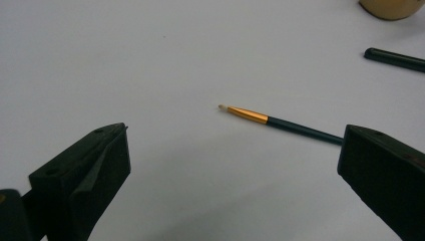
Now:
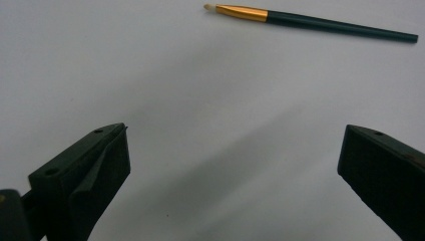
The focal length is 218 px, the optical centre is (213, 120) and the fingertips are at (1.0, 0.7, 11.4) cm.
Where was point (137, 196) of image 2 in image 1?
out of view
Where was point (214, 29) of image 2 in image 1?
[223, 124]
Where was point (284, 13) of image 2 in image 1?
[280, 120]
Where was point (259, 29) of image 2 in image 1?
[261, 129]
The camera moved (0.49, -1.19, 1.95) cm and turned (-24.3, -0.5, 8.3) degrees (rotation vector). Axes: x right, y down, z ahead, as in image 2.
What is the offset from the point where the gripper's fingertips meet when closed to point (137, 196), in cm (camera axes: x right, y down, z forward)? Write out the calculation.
In image 1: out of view, so can't triangulate
Estimated depth ≈ 13.2 cm
Right of the camera = (x - centre x) · depth / focal length = (137 - 213) · 13.2 / 218 = -4.6 cm
Down from the camera = (y - centre y) · depth / focal length = (196 - 120) · 13.2 / 218 = 4.6 cm
Offset = (right, down, depth) - fingertips = (-4.6, 4.6, 13.2) - (1.0, 0.7, 11.4) = (-5.6, 3.9, 1.8) cm
If I closed now, would that point be between the fingertips? no
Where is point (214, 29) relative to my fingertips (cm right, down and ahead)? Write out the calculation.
In image 1: (223, 124)
Lens distortion: small
Without the rotation = (223, 124) rotated by (24.3, 0.5, -8.3) degrees = (219, 25)
Shift in x = 219 - 214 = 5 px, too small to triangulate
Estimated depth ≈ 15.1 cm
Right of the camera = (x - centre x) · depth / focal length = (214 - 213) · 15.1 / 218 = 0.1 cm
Down from the camera = (y - centre y) · depth / focal length = (29 - 120) · 15.1 / 218 = -6.3 cm
Offset = (right, down, depth) - fingertips = (0.1, -6.3, 15.1) - (1.0, 0.7, 11.4) = (-0.9, -7.0, 3.7) cm
If I closed now, would that point be between the fingertips? no
